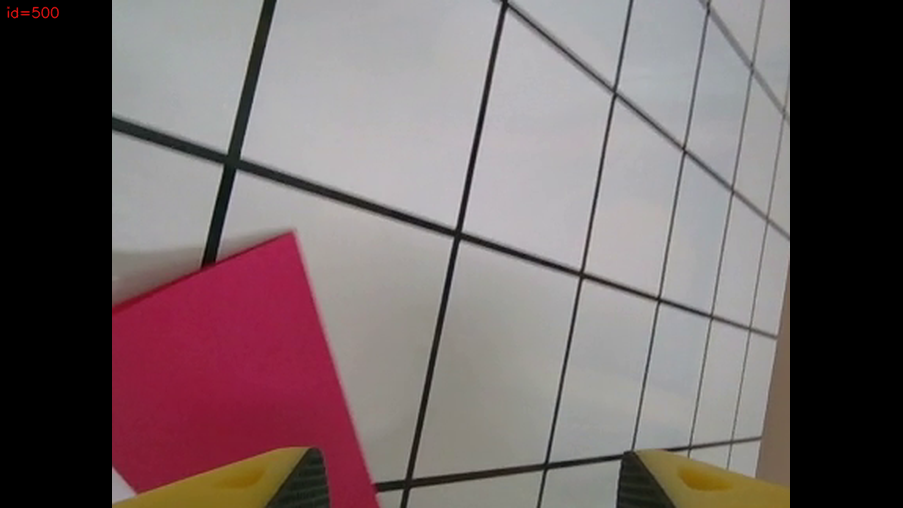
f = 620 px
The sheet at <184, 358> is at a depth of 17.1 cm.
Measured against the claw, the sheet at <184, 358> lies left.
